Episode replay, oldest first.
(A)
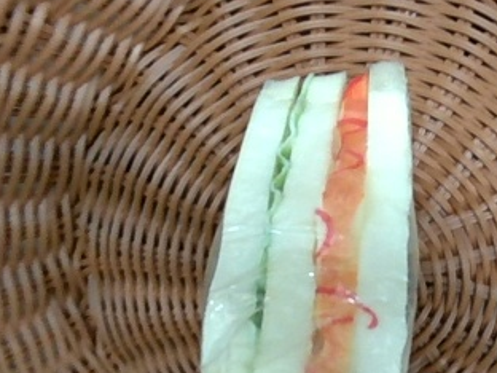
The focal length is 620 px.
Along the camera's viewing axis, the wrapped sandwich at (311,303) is 14.3 centimeters out.
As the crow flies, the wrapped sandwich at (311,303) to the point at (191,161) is 10.7 centimeters.
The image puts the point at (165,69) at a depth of 23.6 centimeters.
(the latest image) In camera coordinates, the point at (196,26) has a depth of 23.2 centimeters.
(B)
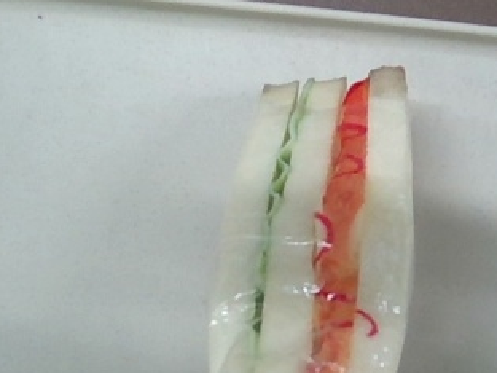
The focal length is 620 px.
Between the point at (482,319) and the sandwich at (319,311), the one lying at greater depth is the point at (482,319).
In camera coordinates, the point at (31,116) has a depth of 26.3 centimeters.
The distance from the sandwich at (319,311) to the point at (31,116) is 17.0 centimeters.
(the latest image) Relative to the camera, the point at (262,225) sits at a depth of 15.5 centimeters.
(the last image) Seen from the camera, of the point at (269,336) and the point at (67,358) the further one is the point at (67,358).
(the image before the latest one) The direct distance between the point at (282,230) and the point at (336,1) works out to 10.2 centimeters.
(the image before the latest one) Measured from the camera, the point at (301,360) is 13.5 centimeters away.
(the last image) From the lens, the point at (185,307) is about 26.2 centimeters away.
